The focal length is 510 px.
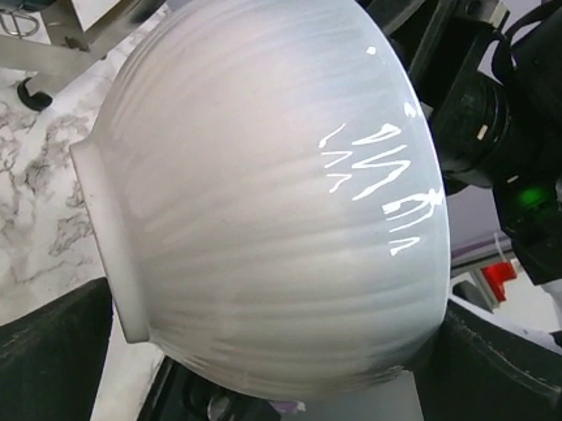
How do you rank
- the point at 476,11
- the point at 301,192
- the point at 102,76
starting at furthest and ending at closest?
1. the point at 102,76
2. the point at 476,11
3. the point at 301,192

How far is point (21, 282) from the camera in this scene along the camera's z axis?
31.2cm

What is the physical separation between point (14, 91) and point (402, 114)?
33.8 cm

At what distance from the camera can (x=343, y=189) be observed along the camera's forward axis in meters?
0.095

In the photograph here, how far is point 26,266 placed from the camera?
0.318 m

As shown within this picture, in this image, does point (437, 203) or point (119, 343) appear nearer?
point (437, 203)

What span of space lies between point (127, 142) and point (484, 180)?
228 mm

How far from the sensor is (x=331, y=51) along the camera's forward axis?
4.00 inches

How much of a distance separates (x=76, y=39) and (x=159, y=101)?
0.838 feet

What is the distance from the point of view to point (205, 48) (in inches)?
4.11

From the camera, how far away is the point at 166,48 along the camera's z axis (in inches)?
4.34

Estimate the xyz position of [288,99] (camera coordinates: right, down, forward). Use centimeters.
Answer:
(0.1, -2.1, 9.8)

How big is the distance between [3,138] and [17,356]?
288 millimetres

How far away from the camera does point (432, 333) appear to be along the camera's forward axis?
4.42 inches

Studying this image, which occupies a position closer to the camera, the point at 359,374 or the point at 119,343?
the point at 359,374

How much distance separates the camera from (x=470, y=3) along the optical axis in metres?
0.204

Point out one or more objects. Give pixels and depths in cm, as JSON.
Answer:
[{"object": "white ribbed bowl", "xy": [275, 183], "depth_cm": 9.6}]

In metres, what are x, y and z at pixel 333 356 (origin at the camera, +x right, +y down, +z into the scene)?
(0.011, 0.030, 0.104)
